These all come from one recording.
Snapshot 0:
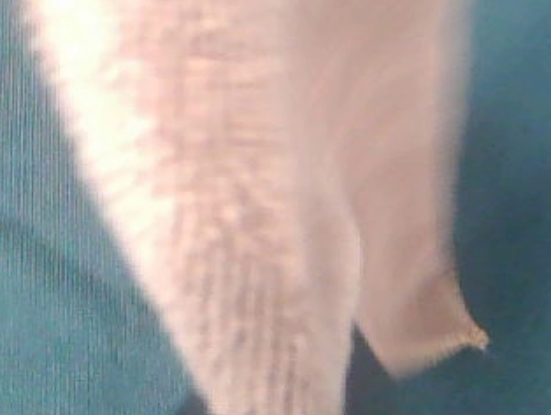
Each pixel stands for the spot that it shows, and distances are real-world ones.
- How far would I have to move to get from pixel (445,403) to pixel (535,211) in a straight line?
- approx 9.3 cm
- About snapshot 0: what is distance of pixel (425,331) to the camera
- 35.8 cm or so.
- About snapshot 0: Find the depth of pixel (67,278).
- Close to 37.4 cm.
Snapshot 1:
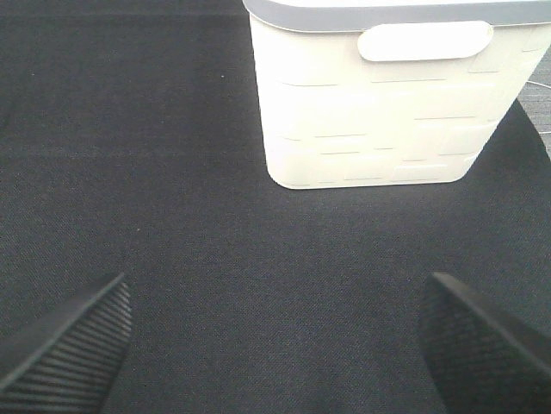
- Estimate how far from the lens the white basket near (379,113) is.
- I'd estimate 35.9 cm.
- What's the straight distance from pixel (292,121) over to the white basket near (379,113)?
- 7.3 cm or so.
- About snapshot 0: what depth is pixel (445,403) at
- Approximately 35.1 cm.
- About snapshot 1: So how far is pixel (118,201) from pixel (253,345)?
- Around 20.4 cm, point to point.
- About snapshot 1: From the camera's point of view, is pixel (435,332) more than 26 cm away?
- no
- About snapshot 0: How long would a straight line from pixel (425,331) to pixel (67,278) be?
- Estimated: 15.0 cm.
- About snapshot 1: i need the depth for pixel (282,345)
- Its depth is about 34.9 cm.
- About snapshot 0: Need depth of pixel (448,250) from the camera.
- It's about 37.5 cm away.
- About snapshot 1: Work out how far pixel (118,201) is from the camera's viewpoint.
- Somewhere near 43.9 cm.
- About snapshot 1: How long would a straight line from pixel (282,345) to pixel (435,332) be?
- It's about 25.9 cm.
